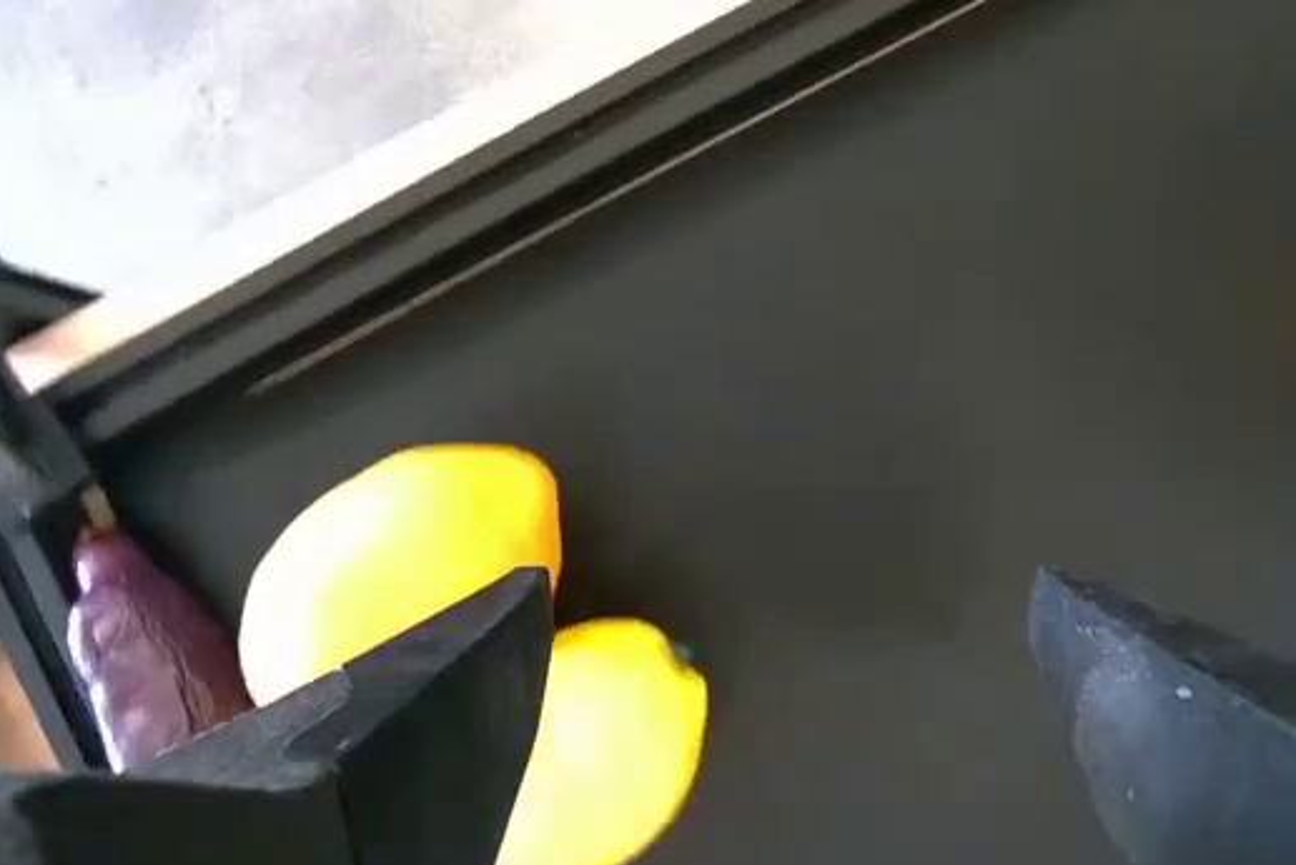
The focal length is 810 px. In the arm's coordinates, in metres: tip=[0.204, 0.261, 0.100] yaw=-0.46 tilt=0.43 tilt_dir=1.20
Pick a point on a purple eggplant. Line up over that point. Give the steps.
Purple eggplant: pixel (154, 653)
Going straight down, the gripper lands at: (779, 566)
Gap right in the picture ≈ -0.149 m
Gap up in the picture ≈ -0.019 m
Picture right, in the arm's axes = (cos(yaw), sin(yaw)) = (cos(-0.46), sin(-0.46)) = (0.896, -0.444)
Picture up, in the arm's axes = (-sin(yaw), cos(yaw)) = (0.444, 0.896)
Move = gap right × picture right + gap up × picture up = -0.149 × (0.896, -0.444) + (-0.019) × (0.444, 0.896) = (-0.142, 0.049) m
New position = tip + move = (0.204, 0.261) + (-0.142, 0.049) = (0.062, 0.310) m
Distance to move = √((-0.142)² + 0.049²) = 0.150 m
Lined up before the move (within 0.02 m)? 0.150 ≥ 0.02, so no
